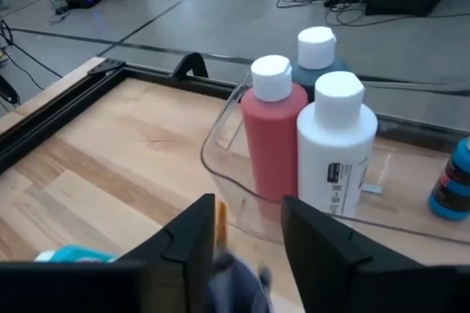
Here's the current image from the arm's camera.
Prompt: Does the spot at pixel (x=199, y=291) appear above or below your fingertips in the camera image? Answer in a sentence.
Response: In the camera image, the spot at pixel (x=199, y=291) is below the fingertips.

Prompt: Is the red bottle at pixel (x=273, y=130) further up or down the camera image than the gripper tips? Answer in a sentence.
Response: In the camera image, the red bottle at pixel (x=273, y=130) appears further up.

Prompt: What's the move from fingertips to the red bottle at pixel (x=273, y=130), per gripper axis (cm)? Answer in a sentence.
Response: Reaching the red bottle at pixel (x=273, y=130) means the fingers travel 3 cm to the right, 0 cm up and 10 cm forward.

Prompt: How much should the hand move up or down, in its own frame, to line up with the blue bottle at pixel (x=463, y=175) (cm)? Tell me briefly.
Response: It's 3 cm down in the gripper's frame.

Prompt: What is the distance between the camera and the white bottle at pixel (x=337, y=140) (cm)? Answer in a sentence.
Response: Judging by eye, the white bottle at pixel (x=337, y=140) is 17 cm from the camera.

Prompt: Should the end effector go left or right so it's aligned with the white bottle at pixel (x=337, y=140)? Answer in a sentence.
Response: With the gripper as reference, the white bottle at pixel (x=337, y=140) sits to the right.

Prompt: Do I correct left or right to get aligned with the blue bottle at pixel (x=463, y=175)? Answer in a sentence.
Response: From the hand's current position, the blue bottle at pixel (x=463, y=175) is to the right.

